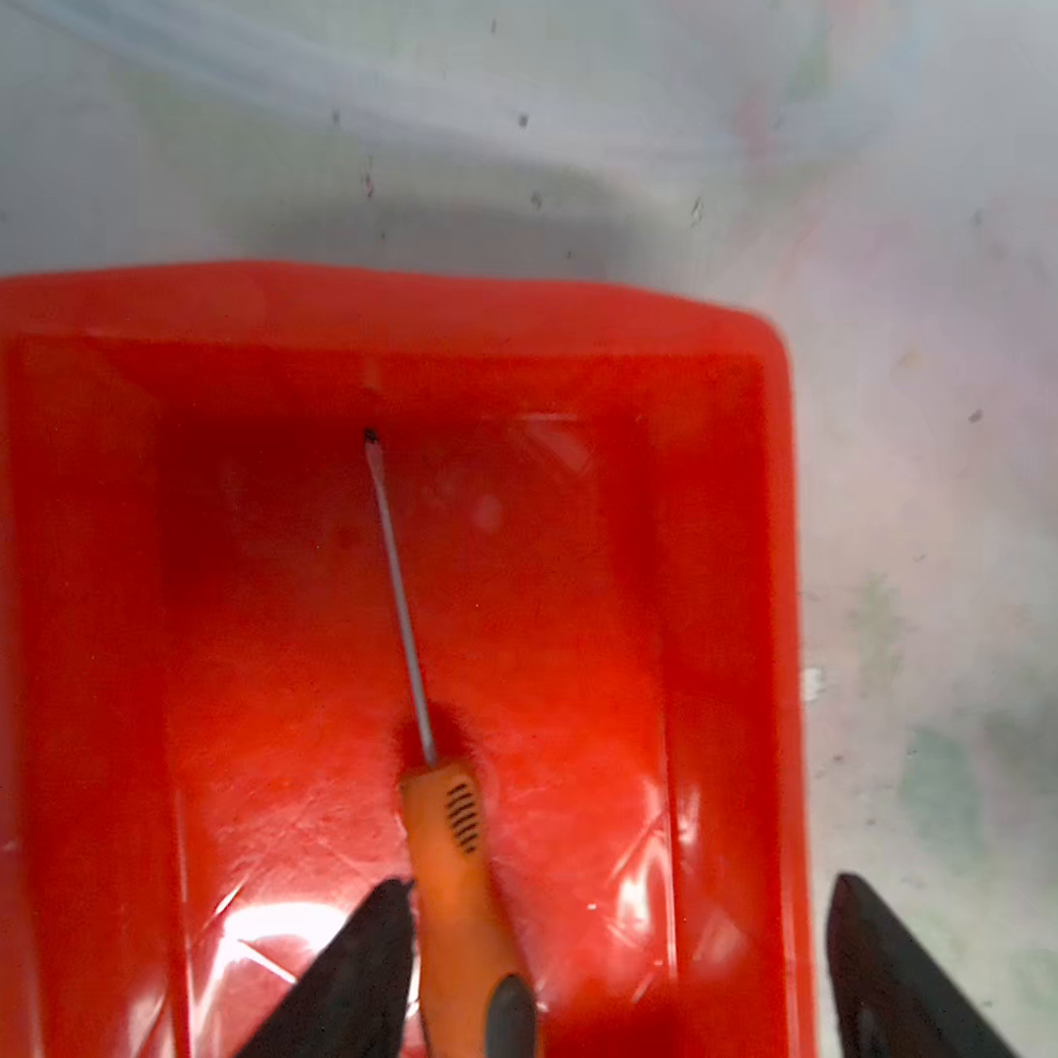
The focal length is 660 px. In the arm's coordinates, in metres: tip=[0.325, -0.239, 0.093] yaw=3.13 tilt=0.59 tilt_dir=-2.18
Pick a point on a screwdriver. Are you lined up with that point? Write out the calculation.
Screwdriver: pixel (450, 849)
Spot straight below the gripper: (502, 736)
Error right in the picture ≈ -0.014 m
Error up in the picture ≈ -0.021 m
Picture right, in the arm's axes = (cos(yaw), sin(yaw)) = (cos(3.13), sin(3.13)) = (-1.000, 0.012)
Picture up, in the arm's axes = (-sin(yaw), cos(yaw)) = (-0.012, -1.000)
Move = error right * picture right + error up * picture up = -0.014 * (-1.000, 0.012) + (-0.021) * (-0.012, -1.000) = (0.014, 0.021) m
Goal = tip + move = (0.325, -0.239) + (0.014, 0.021) = (0.339, -0.218) m
Distance to move = sqrt(0.014^2 + 0.021^2) = 0.025 m
Lined up (within 0.02 m)? 0.025 >= 0.02, so no
